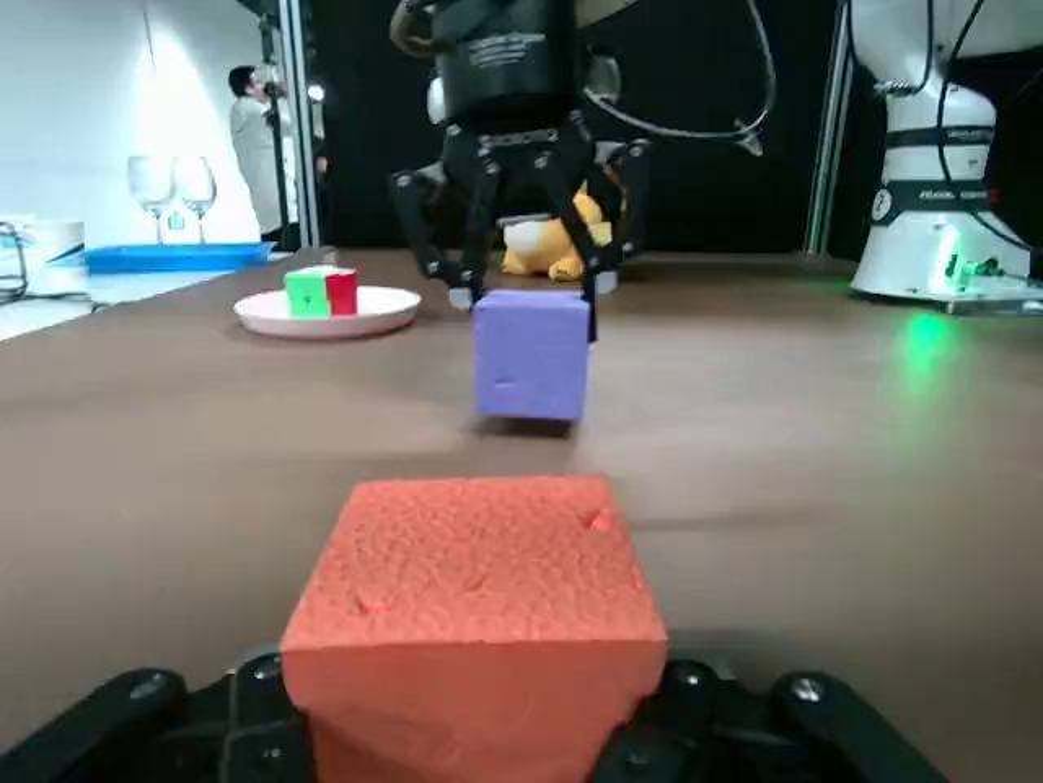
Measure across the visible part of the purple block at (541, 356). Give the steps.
Real span ~ 6.2 cm
Opposite edges: (475, 356), (587, 356)
Span in the image = 587 - 475 = 112 px
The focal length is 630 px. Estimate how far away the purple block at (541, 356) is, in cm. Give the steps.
Depth = focal length * real span / span in the image = 630 * 6.2 / 112 = 34.9 cm
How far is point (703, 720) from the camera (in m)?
0.099
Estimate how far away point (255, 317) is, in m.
0.587
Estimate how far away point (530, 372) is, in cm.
35.1
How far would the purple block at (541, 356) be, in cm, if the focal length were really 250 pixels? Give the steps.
Depth = focal length * real span / span in the image = 250 * 6.2 / 112 = 13.8 cm
